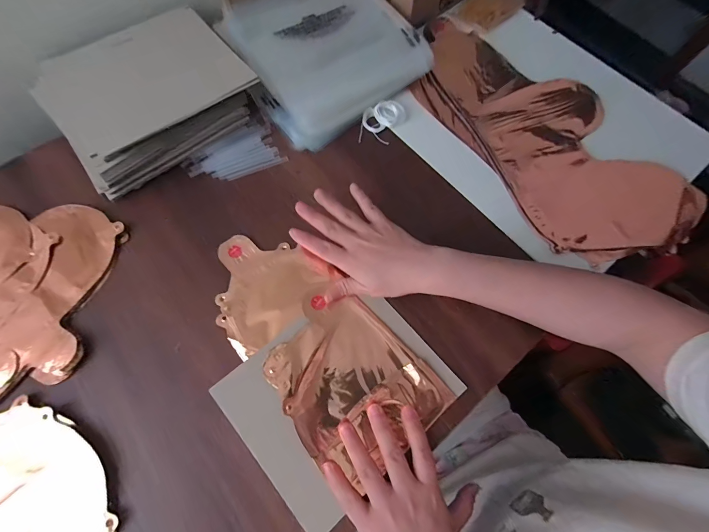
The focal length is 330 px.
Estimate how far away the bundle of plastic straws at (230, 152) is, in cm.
41.4
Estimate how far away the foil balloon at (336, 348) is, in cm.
34.1
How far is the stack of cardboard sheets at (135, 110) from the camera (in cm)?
40.9
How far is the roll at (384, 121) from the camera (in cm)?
43.0
